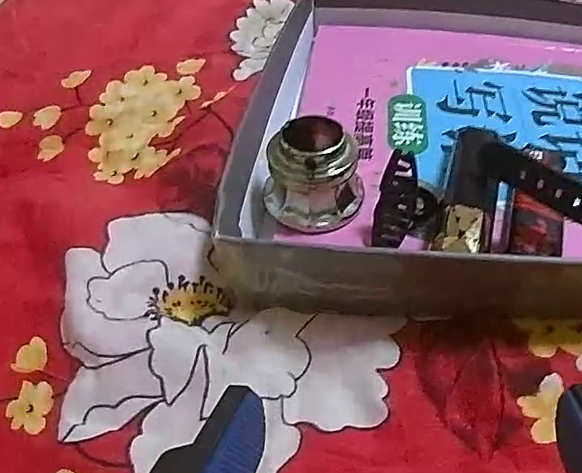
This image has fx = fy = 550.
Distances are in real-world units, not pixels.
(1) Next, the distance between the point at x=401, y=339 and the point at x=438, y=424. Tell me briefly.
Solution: approx 3.6 centimetres
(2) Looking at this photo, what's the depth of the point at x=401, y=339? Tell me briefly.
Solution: Estimated at 19.7 centimetres.
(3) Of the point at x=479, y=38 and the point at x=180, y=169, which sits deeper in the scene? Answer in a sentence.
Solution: I'd go with the point at x=479, y=38.
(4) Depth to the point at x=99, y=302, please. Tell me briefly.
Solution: Maybe 19.5 centimetres.
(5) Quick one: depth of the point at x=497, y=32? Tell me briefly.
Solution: 32.6 centimetres, roughly.
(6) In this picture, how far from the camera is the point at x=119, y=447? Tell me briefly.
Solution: Somewhere near 16.8 centimetres.
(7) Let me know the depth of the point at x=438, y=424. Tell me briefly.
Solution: 17.4 centimetres, roughly.
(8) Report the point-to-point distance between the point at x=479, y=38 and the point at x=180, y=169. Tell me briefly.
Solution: roughly 20.6 centimetres
